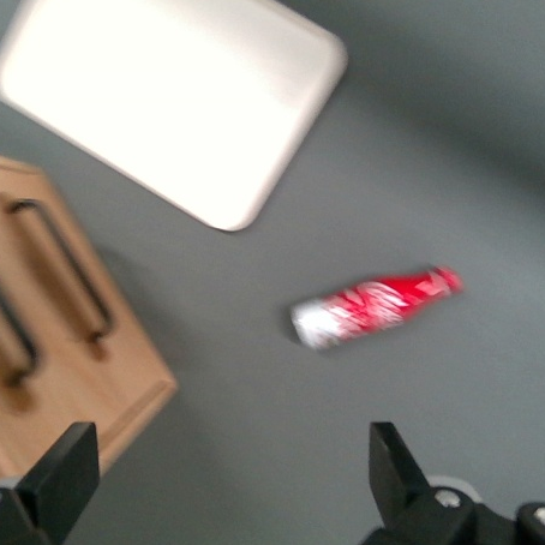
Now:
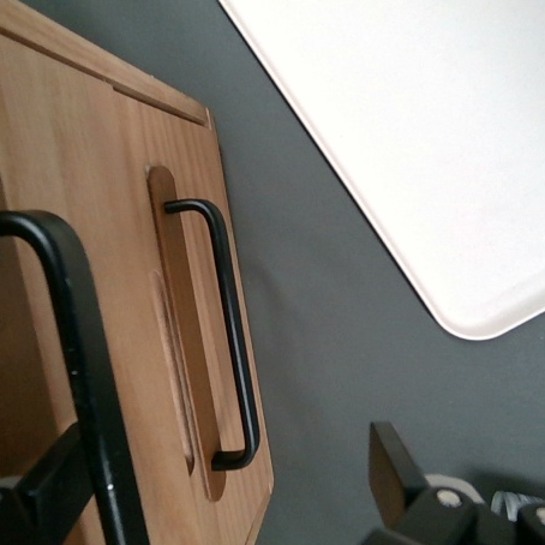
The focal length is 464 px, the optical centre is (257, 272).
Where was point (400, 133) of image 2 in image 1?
[148, 133]
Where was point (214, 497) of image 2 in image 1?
[99, 359]
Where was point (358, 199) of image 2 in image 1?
[143, 179]
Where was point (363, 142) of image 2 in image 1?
[131, 146]
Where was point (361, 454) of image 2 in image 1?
[219, 334]
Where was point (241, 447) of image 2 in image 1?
[120, 341]
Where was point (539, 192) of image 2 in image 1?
[235, 132]
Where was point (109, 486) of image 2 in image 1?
moved
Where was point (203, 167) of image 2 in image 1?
[38, 193]
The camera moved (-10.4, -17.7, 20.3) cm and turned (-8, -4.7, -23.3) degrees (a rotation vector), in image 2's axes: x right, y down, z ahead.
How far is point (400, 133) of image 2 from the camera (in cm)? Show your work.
Same point in image 1: (148, 133)
Lens distortion: small
With the camera's turn undone = (148, 133) rotated by (8, 4.7, 23.3) degrees = (261, 36)
Shift in x = 261 - 400 = -139 px
Pixels from centre = 261 - 257 = 4 px
Depth = (focal length · move right - pixels from centre · move ahead) / shift = (464 · (-10.4) - 4 · 20.3) / (-139) = (-4825.6 - 81.2) / (-139) = -4906.8 / (-139) = 35.3 cm
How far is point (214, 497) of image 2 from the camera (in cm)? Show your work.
Same point in image 1: (99, 359)
Lens distortion: small
With the camera's turn undone = (99, 359) rotated by (8, 4.7, 23.3) degrees = (133, 234)
Shift in y = 234 - 497 = -263 px
Pixels from centre = 234 - 272 = -38 px
Depth = (focal length · move down - pixels from centre · move ahead) / shift = (464 · (-17.7) - (-38) · 20.3) / (-263) = (-8212.8 - (-771.4)) / (-263) = -7441.4 / (-263) = 28.3 cm
